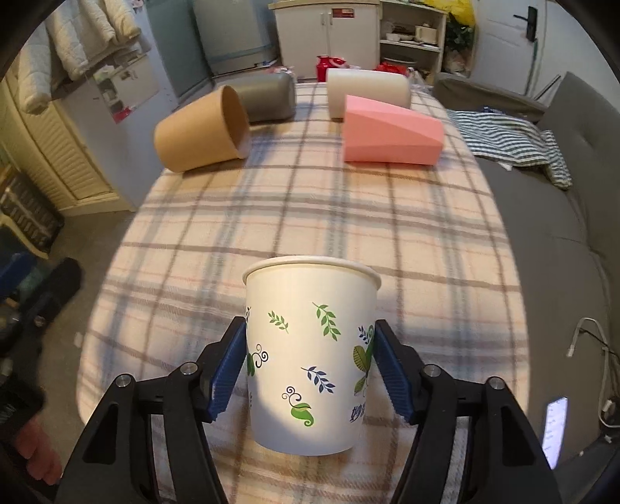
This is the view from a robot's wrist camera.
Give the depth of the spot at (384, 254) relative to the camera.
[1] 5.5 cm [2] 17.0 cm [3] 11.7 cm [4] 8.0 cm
2
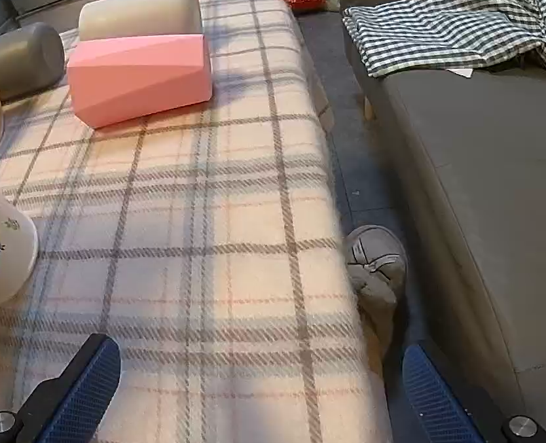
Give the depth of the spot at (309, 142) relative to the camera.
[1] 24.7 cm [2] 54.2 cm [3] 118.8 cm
1
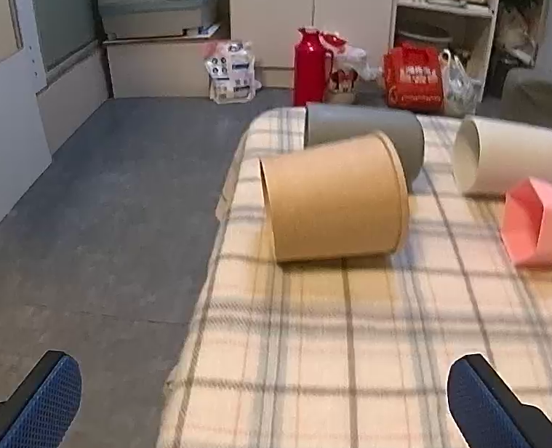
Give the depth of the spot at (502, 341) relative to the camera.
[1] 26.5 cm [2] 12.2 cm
1
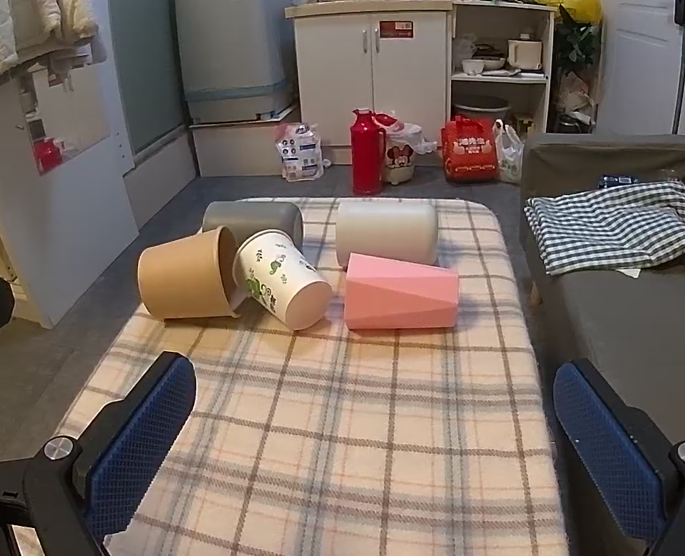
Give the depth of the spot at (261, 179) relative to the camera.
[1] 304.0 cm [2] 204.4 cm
2
